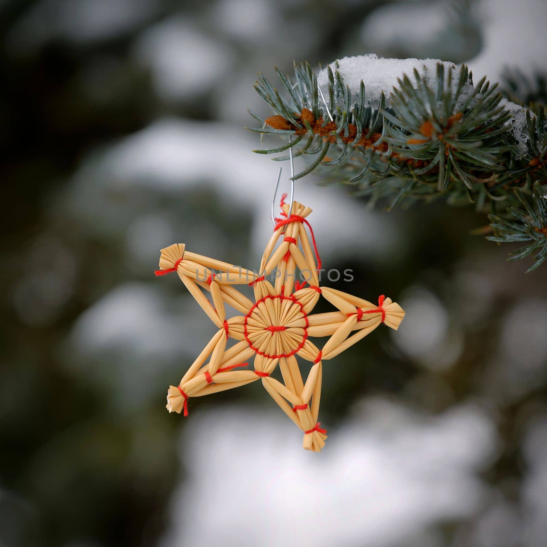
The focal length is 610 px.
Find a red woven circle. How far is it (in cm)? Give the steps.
Pixel: (282, 298)
Edge pixels: (255, 351), (299, 301)
Apparent size = √((299 - 255)² + (351 - 301)²) = 67 px
True size ≈ 1.9 cm
Distance = focal length × true size / apparent size = 610 × 1.9 / 67 = 17.3 cm
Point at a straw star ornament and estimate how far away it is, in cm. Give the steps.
Pixel: (272, 324)
Edge pixels: (156, 273), (396, 328)
Apparent size = √((396 - 156)² + (328 - 273)²) = 246 px
True size ≈ 7.2 cm
Distance = focal length × true size / apparent size = 610 × 7.2 / 246 = 17.9 cm
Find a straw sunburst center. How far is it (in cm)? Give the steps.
Pixel: (276, 327)
Edge pixels: (249, 344), (303, 309)
Apparent size = √((303 - 249)² + (344 - 309)²) = 64 px
True size ≈ 1.9 cm
Distance = focal length × true size / apparent size = 610 × 1.9 / 64 = 18.1 cm
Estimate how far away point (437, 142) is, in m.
0.138
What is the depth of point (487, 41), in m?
0.217
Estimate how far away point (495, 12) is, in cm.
22.0
